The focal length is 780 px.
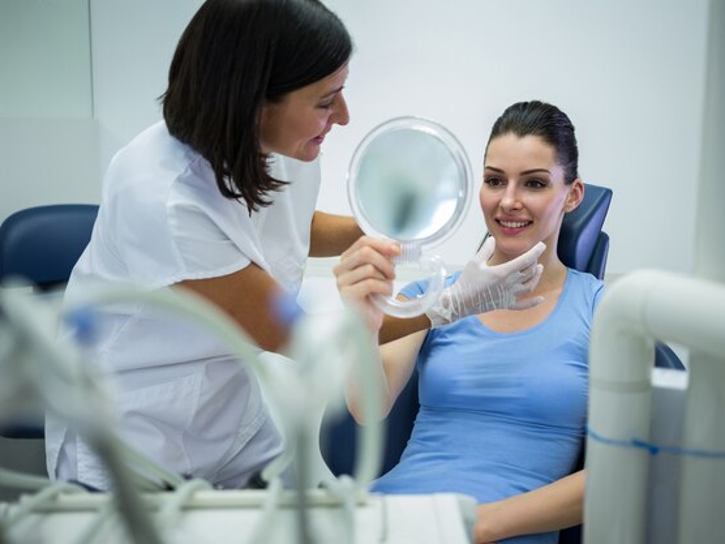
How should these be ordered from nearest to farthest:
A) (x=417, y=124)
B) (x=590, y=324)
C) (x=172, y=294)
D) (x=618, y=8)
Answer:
(x=172, y=294) → (x=417, y=124) → (x=590, y=324) → (x=618, y=8)

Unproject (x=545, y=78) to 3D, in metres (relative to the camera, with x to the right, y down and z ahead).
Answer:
(0.67, -0.70, 2.83)

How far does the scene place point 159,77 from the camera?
3.19 m

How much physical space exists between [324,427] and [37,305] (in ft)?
4.16

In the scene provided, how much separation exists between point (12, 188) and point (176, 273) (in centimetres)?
190

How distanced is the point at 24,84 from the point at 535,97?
73.7 inches

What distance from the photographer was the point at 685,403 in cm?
60

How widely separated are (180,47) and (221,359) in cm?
51

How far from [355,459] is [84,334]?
1237 millimetres

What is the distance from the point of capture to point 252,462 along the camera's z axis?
57.4 inches

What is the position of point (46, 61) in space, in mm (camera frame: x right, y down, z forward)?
(-1209, -803, 3003)

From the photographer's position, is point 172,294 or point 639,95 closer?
point 172,294

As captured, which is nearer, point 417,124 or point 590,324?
point 417,124

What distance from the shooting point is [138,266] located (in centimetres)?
121

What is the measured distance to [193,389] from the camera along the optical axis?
1.31 meters

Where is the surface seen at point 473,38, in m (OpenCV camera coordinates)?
(0.41, -0.86, 2.87)

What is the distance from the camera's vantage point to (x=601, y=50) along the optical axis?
2.79m

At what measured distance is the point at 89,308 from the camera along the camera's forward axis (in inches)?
15.3

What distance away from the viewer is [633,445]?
598 mm

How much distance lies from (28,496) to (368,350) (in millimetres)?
315

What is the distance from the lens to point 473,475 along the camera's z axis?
1436 mm

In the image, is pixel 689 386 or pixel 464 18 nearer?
pixel 689 386

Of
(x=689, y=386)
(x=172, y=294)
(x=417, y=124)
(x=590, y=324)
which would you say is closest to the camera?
(x=172, y=294)
